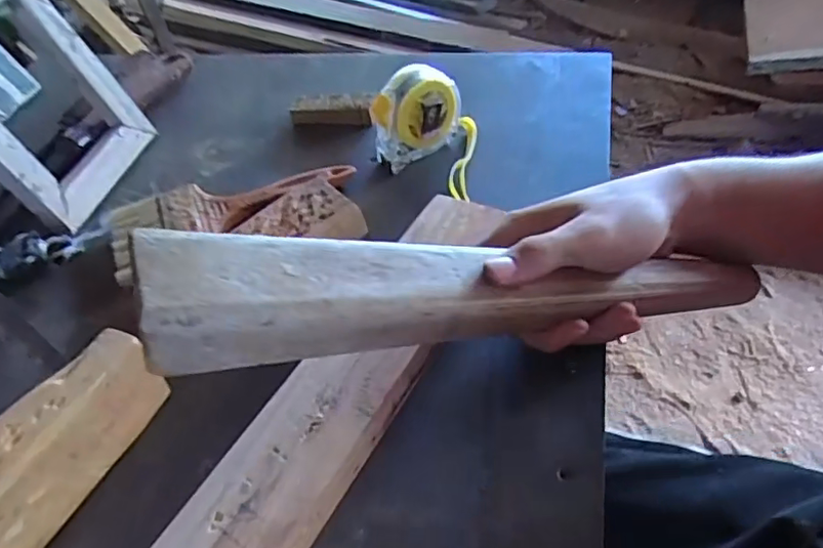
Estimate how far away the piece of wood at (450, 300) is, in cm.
29.9
